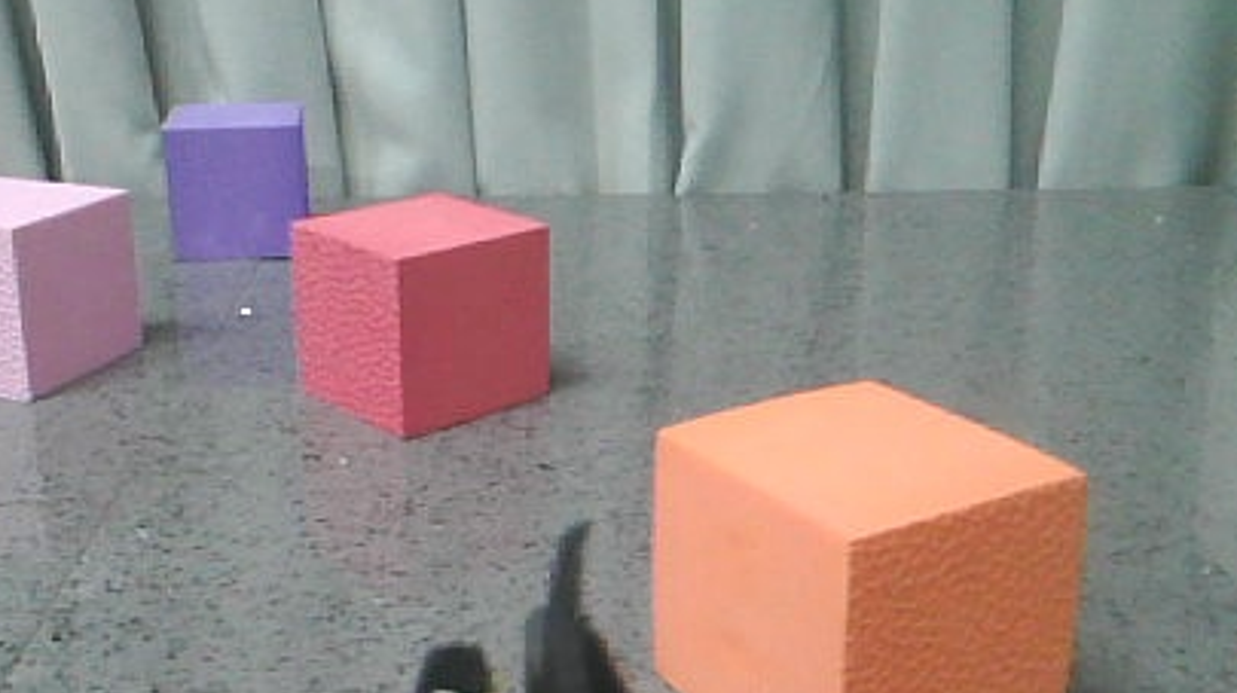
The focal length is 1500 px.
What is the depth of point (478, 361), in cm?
47.9
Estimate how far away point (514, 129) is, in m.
0.777
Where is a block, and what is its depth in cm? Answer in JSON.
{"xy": [872, 554], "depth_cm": 26.8}
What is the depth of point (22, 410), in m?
0.497
